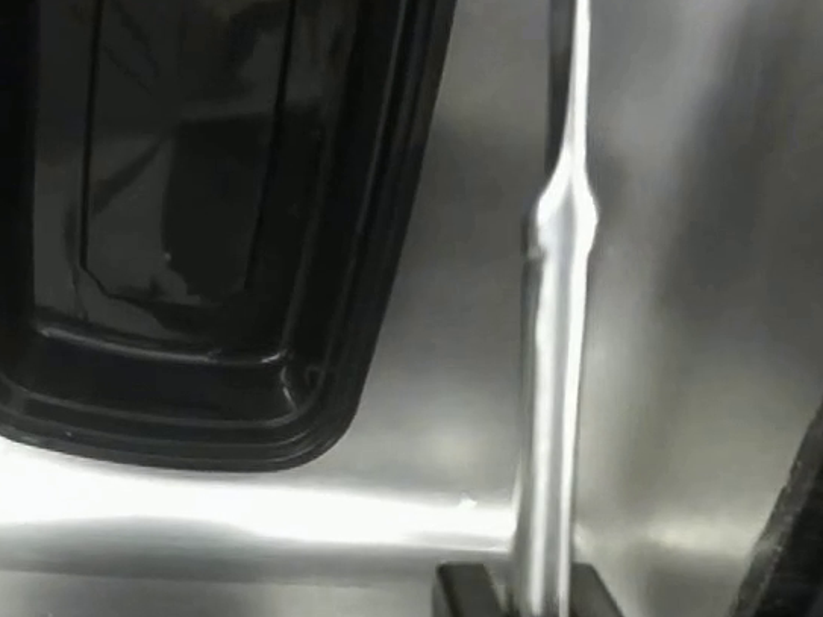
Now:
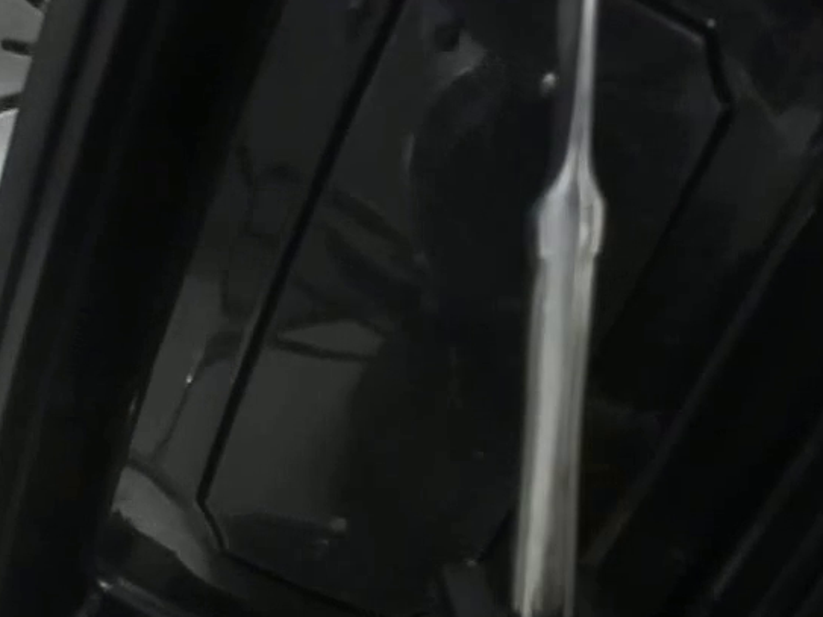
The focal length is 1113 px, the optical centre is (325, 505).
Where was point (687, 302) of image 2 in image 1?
[297, 242]
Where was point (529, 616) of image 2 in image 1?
on the gripper
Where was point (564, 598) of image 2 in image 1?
on the gripper
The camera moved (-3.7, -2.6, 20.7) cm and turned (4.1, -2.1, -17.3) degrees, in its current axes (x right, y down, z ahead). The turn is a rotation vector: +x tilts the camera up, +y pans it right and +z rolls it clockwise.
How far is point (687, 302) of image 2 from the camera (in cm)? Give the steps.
In image 1: (297, 242)
Lens distortion: small
With the camera's turn undone = (297, 242) rotated by (-4.1, 2.1, 17.3) degrees = (404, 333)
Disparity in x = 404 - 687 = -283 px
Pixels from centre = 404 - 325 = 79 px
Depth = (focal length * move right - pixels from centre * move ahead) / disparity = (1113 * (-3.7) - 79 * 20.7) / (-283) = (-4118.1 - 1635.3) / (-283) = -5753.4 / (-283) = 20.3 cm
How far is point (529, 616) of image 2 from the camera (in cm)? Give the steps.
In image 1: it moves with the camera, so can't triangulate
Depth ≈ 15.9 cm
